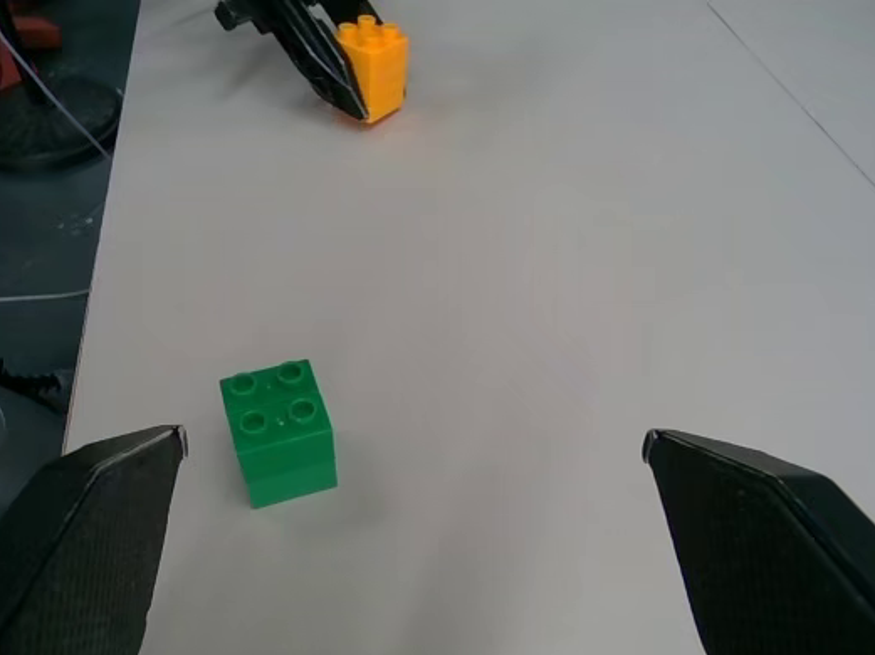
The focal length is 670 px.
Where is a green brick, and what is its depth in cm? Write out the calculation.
Location: (274, 407)
Opposite edges: (233, 444), (328, 419)
Size in the image = sqrt((328 - 233)^2 + (444 - 419)^2) = 98 px
Actual size: about 2.8 cm
Distance from the camera = focal length * actual size / size in the image = 670 * 2.8 / 98 = 19.1 cm
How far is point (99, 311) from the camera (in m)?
0.279
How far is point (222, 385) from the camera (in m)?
0.198
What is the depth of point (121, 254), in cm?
30.3
